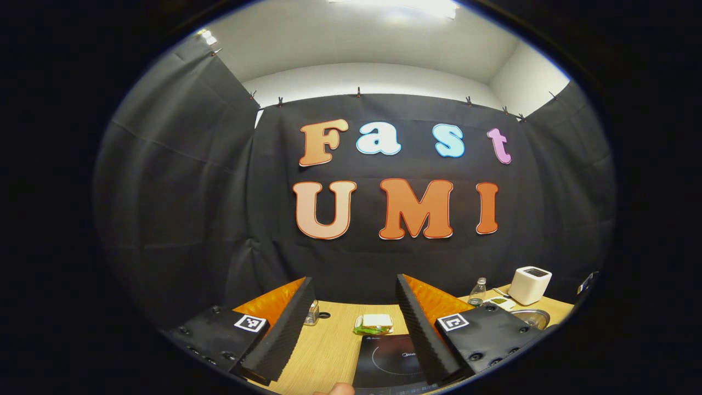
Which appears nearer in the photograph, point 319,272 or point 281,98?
point 319,272

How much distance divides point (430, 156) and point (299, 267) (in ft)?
3.237

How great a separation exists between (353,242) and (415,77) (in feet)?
5.864

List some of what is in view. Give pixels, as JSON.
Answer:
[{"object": "cooktop", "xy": [390, 359]}]

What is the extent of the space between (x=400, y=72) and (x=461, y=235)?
175.6 centimetres

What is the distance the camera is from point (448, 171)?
83.2cm

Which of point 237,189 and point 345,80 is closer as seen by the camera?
point 237,189

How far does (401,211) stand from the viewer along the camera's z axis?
32.09 inches

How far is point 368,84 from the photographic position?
1.267 metres

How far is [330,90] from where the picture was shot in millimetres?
1276

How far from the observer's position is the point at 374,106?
3.382 ft

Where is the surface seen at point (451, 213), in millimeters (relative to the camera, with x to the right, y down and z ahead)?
(516, 78, 780)

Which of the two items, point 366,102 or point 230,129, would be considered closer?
point 230,129

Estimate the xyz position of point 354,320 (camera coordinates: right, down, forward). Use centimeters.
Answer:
(1.7, 55.0, 54.9)

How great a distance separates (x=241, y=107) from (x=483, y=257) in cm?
175.4

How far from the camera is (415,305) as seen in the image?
86mm

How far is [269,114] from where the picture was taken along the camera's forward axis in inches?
42.85

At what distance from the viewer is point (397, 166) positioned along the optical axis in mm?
879
